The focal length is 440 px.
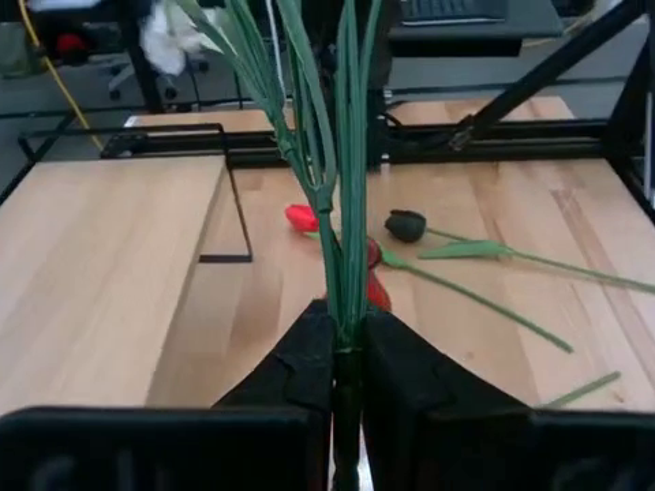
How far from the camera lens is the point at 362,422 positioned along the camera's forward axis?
91mm

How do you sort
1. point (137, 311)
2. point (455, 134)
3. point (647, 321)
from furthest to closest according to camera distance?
point (455, 134) → point (647, 321) → point (137, 311)

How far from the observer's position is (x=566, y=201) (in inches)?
22.77

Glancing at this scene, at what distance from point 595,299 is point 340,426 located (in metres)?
0.463

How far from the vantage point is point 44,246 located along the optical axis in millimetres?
335

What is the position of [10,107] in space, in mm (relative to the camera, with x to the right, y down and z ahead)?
(-2065, -904, 2695)

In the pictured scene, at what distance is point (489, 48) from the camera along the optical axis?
820 mm

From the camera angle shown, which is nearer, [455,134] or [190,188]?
[190,188]

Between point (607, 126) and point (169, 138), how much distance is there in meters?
0.624

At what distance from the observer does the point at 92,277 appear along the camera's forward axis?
31.0 cm

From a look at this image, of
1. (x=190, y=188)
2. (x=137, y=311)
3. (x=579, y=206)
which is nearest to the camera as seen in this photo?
(x=137, y=311)

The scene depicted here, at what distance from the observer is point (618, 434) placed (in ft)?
0.119

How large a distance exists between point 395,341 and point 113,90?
315.4 cm

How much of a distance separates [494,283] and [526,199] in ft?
0.504

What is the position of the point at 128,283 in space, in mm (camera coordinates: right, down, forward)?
(-143, 27, 306)

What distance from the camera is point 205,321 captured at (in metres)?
0.462

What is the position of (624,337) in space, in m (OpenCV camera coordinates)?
(0.278, 0.087, 0.436)

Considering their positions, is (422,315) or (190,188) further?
(422,315)

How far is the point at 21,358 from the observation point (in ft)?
0.862

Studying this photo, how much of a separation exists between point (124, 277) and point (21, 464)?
300 mm

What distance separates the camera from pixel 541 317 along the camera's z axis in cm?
45.5

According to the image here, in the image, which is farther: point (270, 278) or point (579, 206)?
point (579, 206)

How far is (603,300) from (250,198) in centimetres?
42.7
